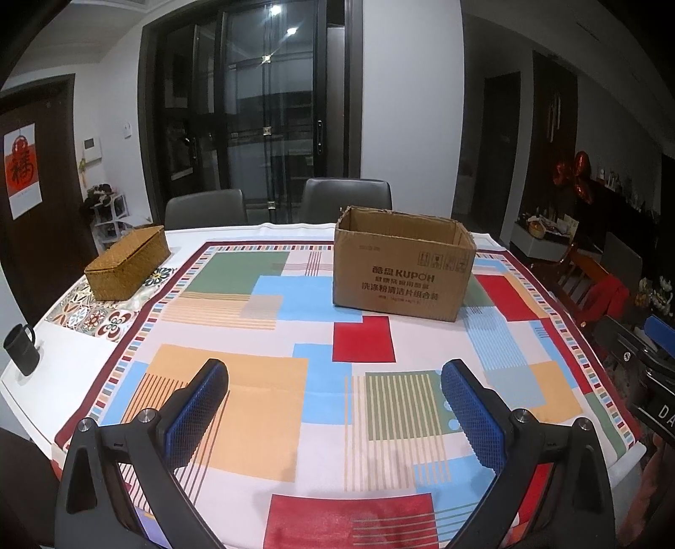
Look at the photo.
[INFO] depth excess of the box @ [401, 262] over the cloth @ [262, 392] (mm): 76
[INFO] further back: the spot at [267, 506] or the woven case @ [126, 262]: woven case @ [126, 262]
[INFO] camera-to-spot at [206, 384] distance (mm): 87
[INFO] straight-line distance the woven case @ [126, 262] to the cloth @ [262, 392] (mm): 480
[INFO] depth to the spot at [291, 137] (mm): 1409
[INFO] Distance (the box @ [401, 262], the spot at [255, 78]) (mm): 1605
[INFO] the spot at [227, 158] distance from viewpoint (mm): 1498
